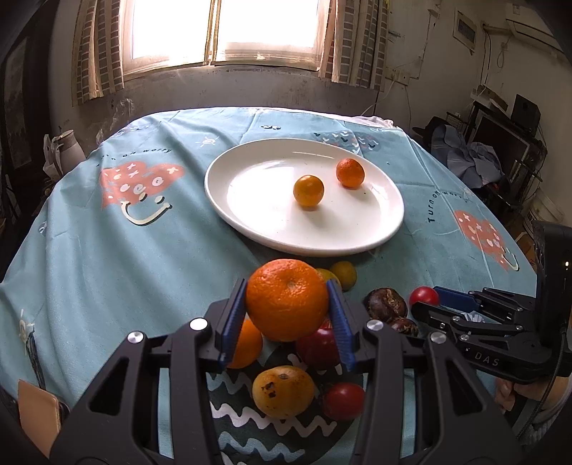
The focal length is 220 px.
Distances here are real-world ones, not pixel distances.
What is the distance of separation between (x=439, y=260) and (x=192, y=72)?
3.894 feet

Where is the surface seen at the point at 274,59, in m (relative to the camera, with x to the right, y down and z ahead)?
(-0.055, -0.812, 0.843)

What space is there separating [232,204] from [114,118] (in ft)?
3.50

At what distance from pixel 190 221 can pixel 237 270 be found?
3.37 inches

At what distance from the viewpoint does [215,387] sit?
0.12m

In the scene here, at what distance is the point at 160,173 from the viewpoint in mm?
285

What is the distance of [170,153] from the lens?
1.094ft

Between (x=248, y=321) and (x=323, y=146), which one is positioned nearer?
(x=248, y=321)

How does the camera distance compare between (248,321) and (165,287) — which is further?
(165,287)

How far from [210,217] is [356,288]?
6.66 inches

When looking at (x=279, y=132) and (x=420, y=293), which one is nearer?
(x=420, y=293)

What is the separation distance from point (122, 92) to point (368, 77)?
126.5 cm

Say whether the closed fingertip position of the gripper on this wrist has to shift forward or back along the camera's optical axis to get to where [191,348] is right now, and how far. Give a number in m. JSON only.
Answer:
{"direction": "back", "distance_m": 0.070}

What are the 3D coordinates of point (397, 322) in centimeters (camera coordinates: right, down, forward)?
(8.2, 7.1, 13.6)

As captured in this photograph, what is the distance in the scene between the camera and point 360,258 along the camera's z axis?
222mm

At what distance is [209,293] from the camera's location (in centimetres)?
17.7

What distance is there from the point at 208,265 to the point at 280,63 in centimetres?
106.5

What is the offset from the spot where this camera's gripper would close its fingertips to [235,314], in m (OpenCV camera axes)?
(-0.022, 0.003, -0.042)

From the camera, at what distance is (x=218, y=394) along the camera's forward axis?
117mm

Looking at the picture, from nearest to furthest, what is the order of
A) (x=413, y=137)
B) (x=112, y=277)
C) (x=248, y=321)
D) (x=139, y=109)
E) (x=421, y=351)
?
(x=421, y=351), (x=248, y=321), (x=112, y=277), (x=139, y=109), (x=413, y=137)

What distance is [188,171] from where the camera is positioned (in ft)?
0.98

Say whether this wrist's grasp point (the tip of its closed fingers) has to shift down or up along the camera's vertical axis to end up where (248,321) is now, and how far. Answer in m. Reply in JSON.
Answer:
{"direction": "down", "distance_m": 0.029}

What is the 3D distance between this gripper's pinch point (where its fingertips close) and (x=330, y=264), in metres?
0.09

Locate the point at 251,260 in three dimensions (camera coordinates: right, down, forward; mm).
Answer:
(-32, 31, 200)

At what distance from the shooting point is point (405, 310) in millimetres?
163

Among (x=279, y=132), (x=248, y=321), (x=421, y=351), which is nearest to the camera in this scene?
(x=421, y=351)

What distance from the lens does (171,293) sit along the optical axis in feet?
0.55
